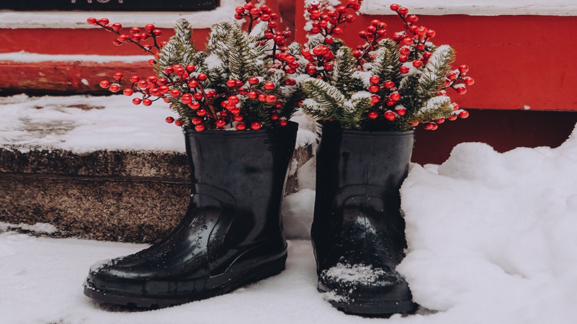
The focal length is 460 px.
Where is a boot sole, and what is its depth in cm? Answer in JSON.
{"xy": [193, 295], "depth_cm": 59.8}
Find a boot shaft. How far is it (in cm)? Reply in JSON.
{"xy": [359, 195], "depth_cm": 65.8}
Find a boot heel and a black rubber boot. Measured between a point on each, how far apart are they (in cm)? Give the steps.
Boot heel: at (269, 270), depth ≈ 66.9 cm
Black rubber boot: at (212, 224), depth ≈ 63.0 cm
Offset across the image ≈ 10.4 cm
Depth offset = 66.9 - 63.0 = 3.9 cm
Straight-line distance = sqrt(offset across the image^2 + depth offset^2) = sqrt(10.4^2 + 3.9^2) = 11.1 cm
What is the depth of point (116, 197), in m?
0.781
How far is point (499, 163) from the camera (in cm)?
70.5
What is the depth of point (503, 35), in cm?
87.8
